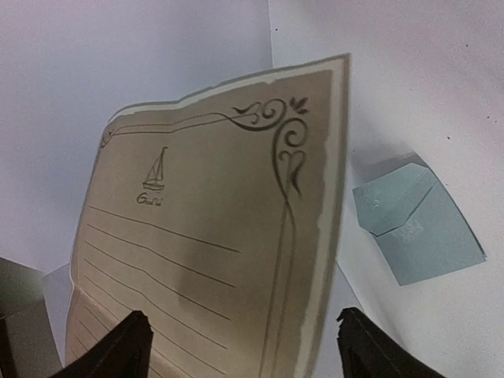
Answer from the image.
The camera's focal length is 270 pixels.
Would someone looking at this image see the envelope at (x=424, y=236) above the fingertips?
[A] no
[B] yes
[B] yes
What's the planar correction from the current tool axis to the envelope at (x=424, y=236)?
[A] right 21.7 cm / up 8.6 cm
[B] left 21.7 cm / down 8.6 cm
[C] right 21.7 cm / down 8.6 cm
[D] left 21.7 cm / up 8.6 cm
[C] right 21.7 cm / down 8.6 cm
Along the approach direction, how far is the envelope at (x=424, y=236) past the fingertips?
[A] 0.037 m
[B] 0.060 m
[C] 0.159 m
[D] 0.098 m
[C] 0.159 m
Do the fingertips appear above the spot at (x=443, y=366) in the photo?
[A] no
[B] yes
[B] yes
